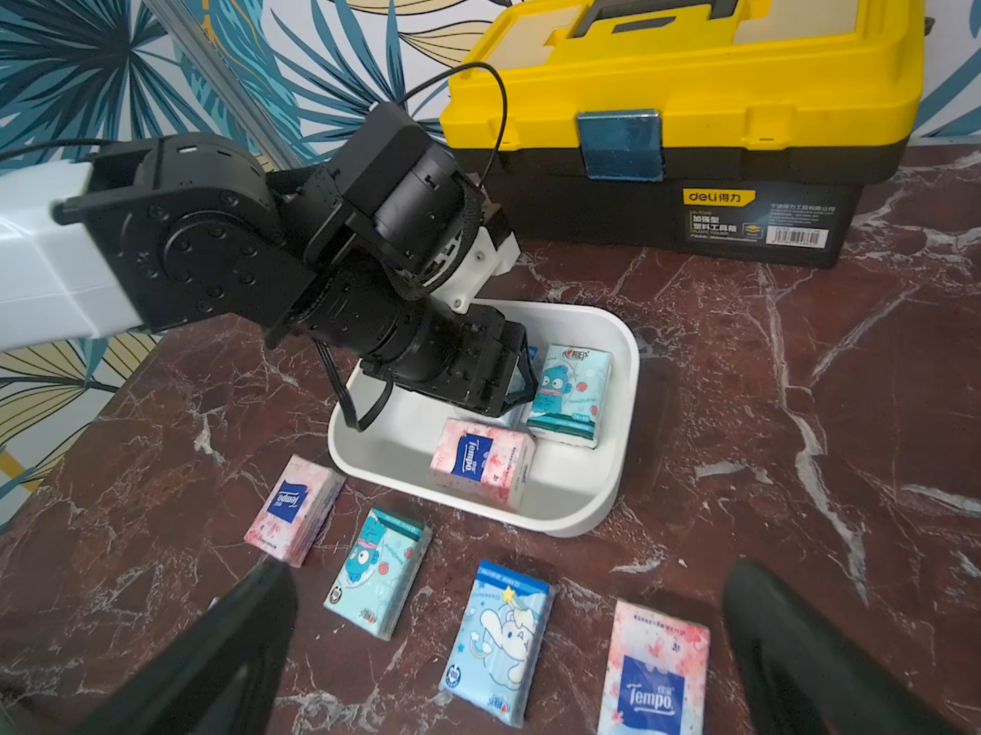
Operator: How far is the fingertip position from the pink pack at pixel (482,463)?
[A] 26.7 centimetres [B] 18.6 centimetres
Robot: A
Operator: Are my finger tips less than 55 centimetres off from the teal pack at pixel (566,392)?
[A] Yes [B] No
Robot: A
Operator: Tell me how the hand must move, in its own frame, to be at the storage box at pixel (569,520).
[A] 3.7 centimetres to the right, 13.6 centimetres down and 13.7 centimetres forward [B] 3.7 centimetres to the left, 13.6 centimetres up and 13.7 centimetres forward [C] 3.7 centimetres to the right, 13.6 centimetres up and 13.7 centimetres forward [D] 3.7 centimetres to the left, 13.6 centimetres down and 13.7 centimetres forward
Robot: A
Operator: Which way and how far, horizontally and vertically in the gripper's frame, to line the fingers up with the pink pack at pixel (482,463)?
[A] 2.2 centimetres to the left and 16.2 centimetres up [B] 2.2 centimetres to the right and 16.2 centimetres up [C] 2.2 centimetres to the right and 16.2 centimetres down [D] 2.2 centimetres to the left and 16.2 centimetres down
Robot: D
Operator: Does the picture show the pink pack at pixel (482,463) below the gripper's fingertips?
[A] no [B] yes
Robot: A
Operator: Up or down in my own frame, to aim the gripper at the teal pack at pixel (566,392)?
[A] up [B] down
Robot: B
